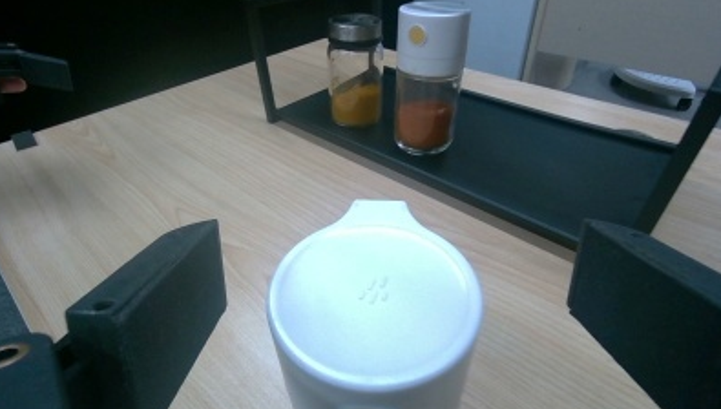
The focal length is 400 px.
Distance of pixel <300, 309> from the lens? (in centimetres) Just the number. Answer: 10.9
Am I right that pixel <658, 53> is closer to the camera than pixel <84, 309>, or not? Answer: no
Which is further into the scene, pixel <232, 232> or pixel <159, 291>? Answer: pixel <232, 232>
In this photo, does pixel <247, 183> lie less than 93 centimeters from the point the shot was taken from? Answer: yes
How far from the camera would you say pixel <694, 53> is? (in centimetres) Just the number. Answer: 124.8
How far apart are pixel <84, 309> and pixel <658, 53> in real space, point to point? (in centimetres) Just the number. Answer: 171.4
